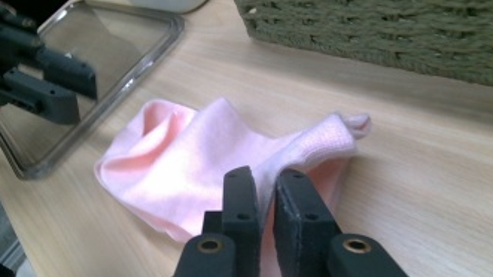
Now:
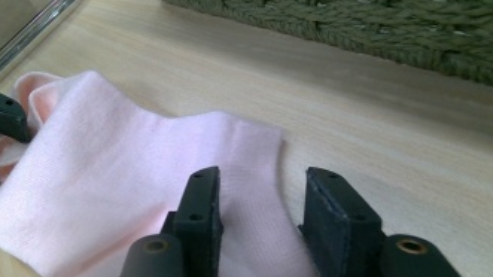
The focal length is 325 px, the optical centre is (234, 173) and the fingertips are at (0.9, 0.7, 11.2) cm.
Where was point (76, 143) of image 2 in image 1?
[208, 145]
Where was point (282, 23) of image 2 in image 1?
[364, 53]
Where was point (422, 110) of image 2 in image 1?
out of view
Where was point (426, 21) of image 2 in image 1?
out of view
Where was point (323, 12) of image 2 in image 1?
[403, 45]
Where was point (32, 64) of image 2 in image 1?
[143, 91]
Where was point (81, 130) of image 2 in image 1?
[211, 136]
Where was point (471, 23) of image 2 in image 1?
out of view
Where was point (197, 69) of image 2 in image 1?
[291, 92]
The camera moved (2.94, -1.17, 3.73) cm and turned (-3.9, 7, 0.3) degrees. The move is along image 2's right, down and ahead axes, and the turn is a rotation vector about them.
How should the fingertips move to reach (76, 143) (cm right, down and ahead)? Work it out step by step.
Match in image 1: (208, 145)
Lens distortion: small
Corrected for the turn = (208, 145) rotated by (3.9, -7, -0.3) degrees = (167, 122)
Parallax in x = 167 − 76 = 91 px
Pixels from centre = 167 − 234 = -67 px
Depth = (focal length × move right − pixels from centre × move ahead) ÷ parallax = (325 × 2.94 − (-67) × 3.73) ÷ 91 = (955.5 − (-249.91)) ÷ 91 = 1205.41 ÷ 91 = 13.2 cm
Right of the camera = (x − centre x) × depth ÷ focal length = (76 − 234) × 13.2 ÷ 325 = -6.4 cm
Down from the camera = (y − centre y) × depth ÷ focal length = (143 − 173) × 13.2 ÷ 325 = -1.2 cm
Offset = (right, down, depth) − fingertips = (-6.4, -1.2, 13.2) − (0.9, 0.7, 11.2) = (-7.3, -1.9, 2.0) cm
If I closed now, would that point be between the fingertips? no
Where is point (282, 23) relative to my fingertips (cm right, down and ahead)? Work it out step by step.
Match in image 1: (364, 53)
Lens distortion: small
Corrected for the turn = (364, 53) rotated by (3.9, -7, -0.3) degrees = (322, 32)
Parallax in x = 322 − 282 = 40 px
Pixels from centre = 322 − 234 = 88 px
Depth = (focal length × move right − pixels from centre × move ahead) ÷ parallax = (325 × 2.94 − 88 × 3.73) ÷ 40 = (955.5 − 328.24) ÷ 40 = 627.26 ÷ 40 = 15.7 cm
Right of the camera = (x − centre x) × depth ÷ focal length = (282 − 234) × 15.7 ÷ 325 = 2.3 cm
Down from the camera = (y − centre y) × depth ÷ focal length = (23 − 173) × 15.7 ÷ 325 = -7.2 cm
Offset = (right, down, depth) − fingertips = (2.3, -7.2, 15.7) − (0.9, 0.7, 11.2) = (1.4, -7.9, 4.5) cm
If I closed now, would that point be between the fingertips? no
